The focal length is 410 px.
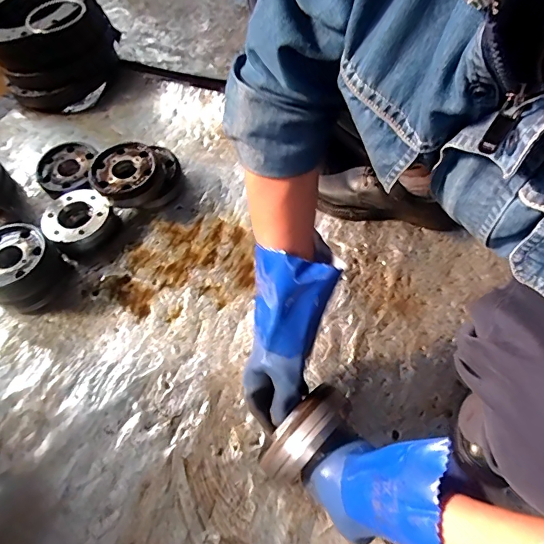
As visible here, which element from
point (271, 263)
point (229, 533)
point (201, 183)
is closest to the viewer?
point (271, 263)

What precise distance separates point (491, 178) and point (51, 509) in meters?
0.60

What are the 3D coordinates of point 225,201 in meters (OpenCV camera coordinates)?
(-0.085, -0.130, 0.754)

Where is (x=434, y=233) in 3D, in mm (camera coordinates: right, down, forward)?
(268, -63, 672)

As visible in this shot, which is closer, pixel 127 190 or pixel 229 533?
pixel 229 533

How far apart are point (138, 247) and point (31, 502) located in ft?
1.29

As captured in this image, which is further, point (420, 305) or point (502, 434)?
point (420, 305)

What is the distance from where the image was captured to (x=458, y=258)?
0.65 metres

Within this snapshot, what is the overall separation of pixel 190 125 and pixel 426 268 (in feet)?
1.73

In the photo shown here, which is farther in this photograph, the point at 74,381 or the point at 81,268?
the point at 81,268

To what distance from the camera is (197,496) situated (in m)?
0.51

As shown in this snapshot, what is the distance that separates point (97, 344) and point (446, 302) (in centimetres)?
54.0

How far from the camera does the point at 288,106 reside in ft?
1.12

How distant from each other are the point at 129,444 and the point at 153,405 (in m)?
0.06

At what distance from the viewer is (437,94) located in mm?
215

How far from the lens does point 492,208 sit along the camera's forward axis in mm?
251

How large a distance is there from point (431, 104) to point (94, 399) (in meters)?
0.56

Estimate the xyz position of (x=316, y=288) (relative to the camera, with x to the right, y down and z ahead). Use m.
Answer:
(0.044, 0.016, 0.405)

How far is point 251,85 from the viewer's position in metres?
0.34

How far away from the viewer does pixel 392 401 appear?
1.838 feet

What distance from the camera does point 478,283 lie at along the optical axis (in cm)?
63.2

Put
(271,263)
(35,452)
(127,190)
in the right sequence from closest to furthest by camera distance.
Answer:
1. (271,263)
2. (35,452)
3. (127,190)

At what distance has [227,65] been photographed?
0.88m
